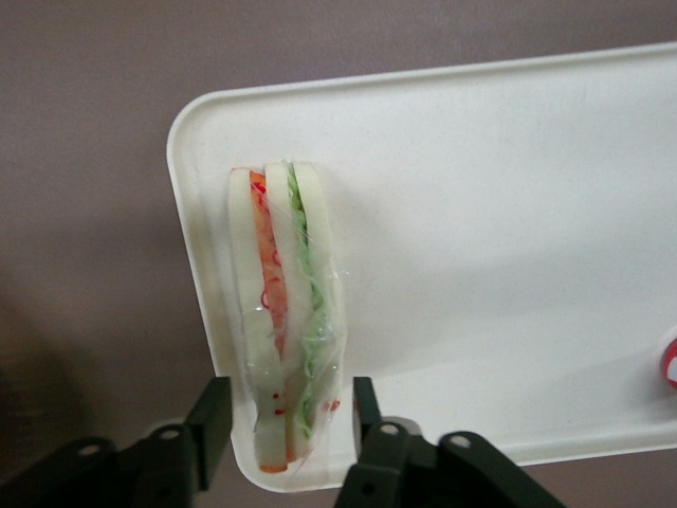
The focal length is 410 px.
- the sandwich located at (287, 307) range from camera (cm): 19.9
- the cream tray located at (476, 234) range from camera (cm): 25.1
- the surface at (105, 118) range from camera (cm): 22.5
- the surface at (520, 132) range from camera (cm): 23.4
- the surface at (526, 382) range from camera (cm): 28.5
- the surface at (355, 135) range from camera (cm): 23.1
